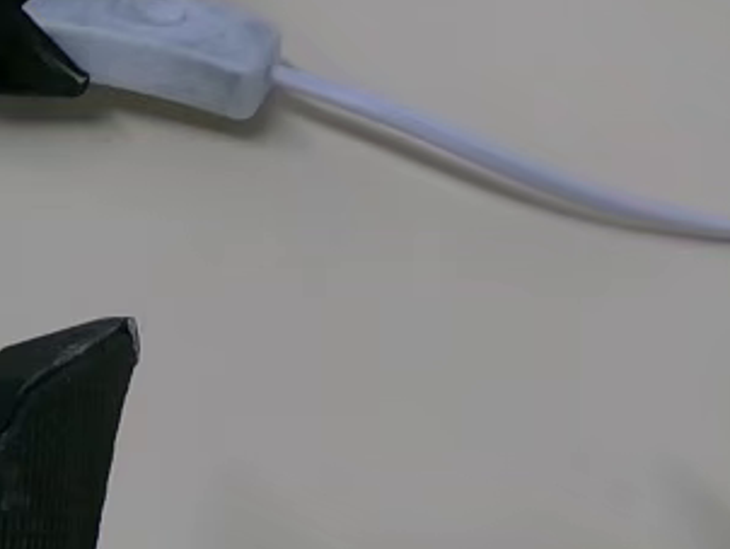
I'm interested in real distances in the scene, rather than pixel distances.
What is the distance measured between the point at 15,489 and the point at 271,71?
0.518 feet

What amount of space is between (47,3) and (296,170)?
0.067 meters

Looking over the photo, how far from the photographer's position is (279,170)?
21.3 centimetres

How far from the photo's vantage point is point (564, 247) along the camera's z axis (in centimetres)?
20.3

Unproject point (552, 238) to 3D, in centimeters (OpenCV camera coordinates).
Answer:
(4.0, -0.8, 20.4)

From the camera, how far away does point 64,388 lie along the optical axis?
3.22 inches

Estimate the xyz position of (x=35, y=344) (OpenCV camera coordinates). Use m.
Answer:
(-0.031, 0.007, 0.089)

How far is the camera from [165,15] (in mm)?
212

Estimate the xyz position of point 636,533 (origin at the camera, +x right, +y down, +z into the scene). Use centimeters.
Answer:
(4.4, 4.2, 15.5)

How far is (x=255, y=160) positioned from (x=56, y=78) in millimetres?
47

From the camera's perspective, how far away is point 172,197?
0.683ft

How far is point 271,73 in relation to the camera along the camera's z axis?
0.710 feet

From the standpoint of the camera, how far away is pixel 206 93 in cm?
21.1

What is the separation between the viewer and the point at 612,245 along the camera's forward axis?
0.668 ft

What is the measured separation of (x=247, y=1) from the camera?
24.3cm
